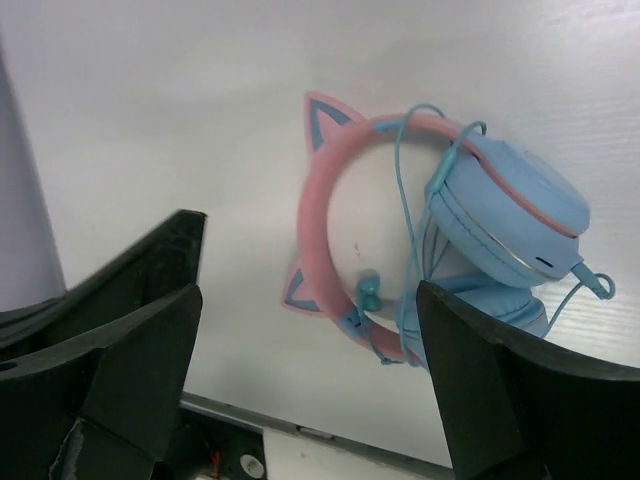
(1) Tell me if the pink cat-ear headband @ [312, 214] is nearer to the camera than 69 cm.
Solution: yes
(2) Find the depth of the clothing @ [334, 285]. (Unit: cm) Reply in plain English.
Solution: I can't find the clothing in this picture.
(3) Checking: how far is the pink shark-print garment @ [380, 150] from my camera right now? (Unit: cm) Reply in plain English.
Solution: This image doesn't seem to have a pink shark-print garment in it.
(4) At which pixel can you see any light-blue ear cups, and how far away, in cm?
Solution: [516, 196], 19.0 cm
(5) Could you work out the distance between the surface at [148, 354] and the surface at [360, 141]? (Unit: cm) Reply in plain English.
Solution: I get 21.2 cm.
